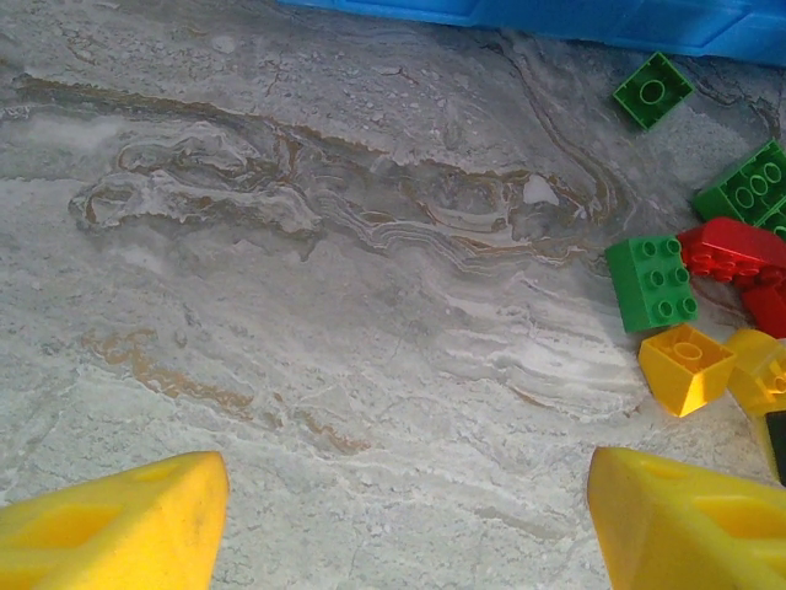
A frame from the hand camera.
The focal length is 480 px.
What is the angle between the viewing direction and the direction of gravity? 19°.
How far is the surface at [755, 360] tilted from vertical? 29°.
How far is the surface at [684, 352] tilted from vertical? 44°.
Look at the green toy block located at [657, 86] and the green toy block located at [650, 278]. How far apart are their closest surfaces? 7.4 centimetres.
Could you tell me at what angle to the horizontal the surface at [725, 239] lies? 2°.
